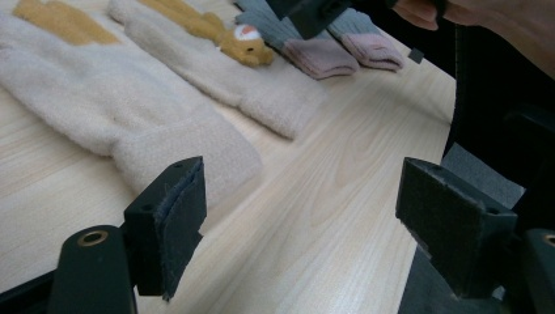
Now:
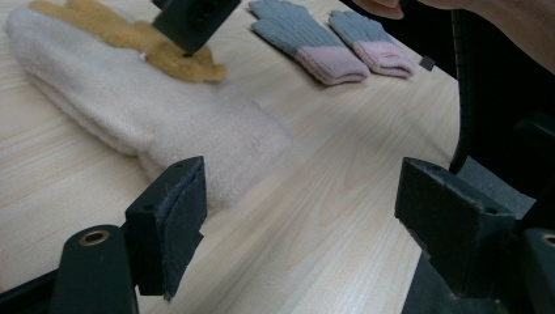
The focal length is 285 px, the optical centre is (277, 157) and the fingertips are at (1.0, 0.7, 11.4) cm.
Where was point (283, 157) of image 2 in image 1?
[271, 155]
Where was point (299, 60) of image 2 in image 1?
[285, 54]
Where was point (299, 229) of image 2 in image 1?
[289, 231]
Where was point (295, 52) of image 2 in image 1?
[281, 46]
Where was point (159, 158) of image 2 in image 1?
[138, 160]
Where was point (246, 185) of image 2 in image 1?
[238, 185]
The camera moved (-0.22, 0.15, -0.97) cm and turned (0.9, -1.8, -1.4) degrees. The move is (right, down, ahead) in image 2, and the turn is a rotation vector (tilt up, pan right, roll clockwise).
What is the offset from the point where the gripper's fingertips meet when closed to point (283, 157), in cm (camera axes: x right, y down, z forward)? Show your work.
Same point in image 1: (271, 155)
Lens distortion: small
Without the rotation = (271, 155) rotated by (-0.9, 1.8, 1.4) degrees = (280, 159)
Disparity in x = 280 - 283 = -3 px, too small to triangulate
Depth by eye ~ 21.3 cm
Right of the camera = (x - centre x) * depth / focal length = (283 - 277) * 21.3 / 285 = 0.4 cm
Down from the camera = (y - centre y) * depth / focal length = (157 - 157) * 21.3 / 285 = 0.0 cm
Offset = (right, down, depth) - fingertips = (0.4, 0.0, 21.3) - (1.0, 0.7, 11.4) = (-0.6, -0.7, 9.9) cm
Between the fingers? no
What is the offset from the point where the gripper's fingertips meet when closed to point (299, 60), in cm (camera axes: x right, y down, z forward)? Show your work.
Same point in image 1: (285, 54)
Lens distortion: small
Without the rotation = (285, 54) rotated by (-0.9, 1.8, 1.4) degrees = (296, 59)
Disparity in x = 296 - 299 = -3 px, too small to triangulate
Depth by eye ~ 29.8 cm
Right of the camera = (x - centre x) * depth / focal length = (299 - 277) * 29.8 / 285 = 2.3 cm
Down from the camera = (y - centre y) * depth / focal length = (60 - 157) * 29.8 / 285 = -10.1 cm
Offset = (right, down, depth) - fingertips = (2.3, -10.1, 29.8) - (1.0, 0.7, 11.4) = (1.3, -10.8, 18.4) cm
Between the fingers? no
